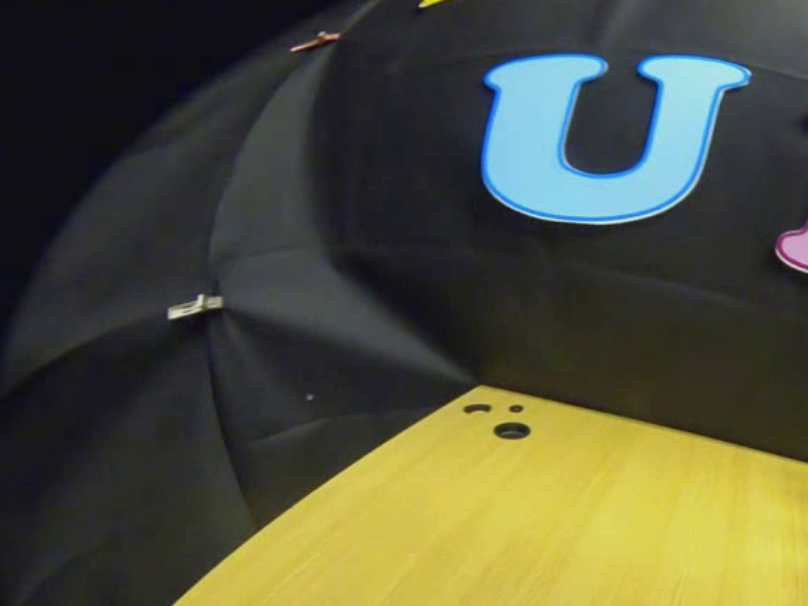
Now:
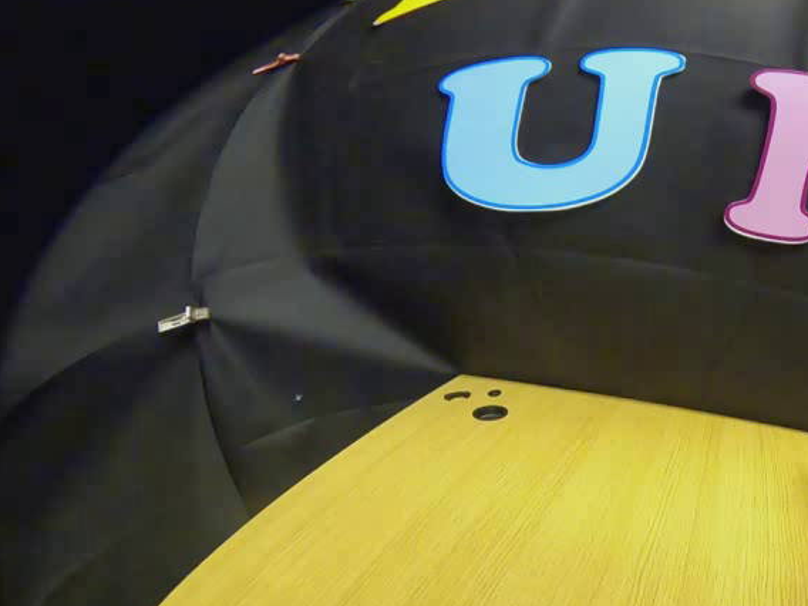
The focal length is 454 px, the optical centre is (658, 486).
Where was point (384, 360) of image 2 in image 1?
[403, 365]
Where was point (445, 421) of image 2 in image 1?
[466, 436]
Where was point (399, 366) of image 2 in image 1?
[417, 372]
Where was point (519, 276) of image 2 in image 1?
[555, 289]
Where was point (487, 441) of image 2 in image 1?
[509, 461]
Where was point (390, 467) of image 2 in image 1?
[408, 483]
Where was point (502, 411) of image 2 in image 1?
[525, 430]
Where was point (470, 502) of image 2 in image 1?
[494, 529]
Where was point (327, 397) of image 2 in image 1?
[340, 399]
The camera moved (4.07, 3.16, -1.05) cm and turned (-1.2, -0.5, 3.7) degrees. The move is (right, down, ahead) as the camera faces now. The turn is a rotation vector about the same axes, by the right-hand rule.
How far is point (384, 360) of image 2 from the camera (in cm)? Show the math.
Same point in image 1: (403, 365)
Lens distortion: too large to triangulate
Estimated depth ≈ 64.6 cm
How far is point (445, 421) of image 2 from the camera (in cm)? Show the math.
Same point in image 1: (466, 436)
Lens distortion: too large to triangulate
Estimated depth ≈ 61.6 cm
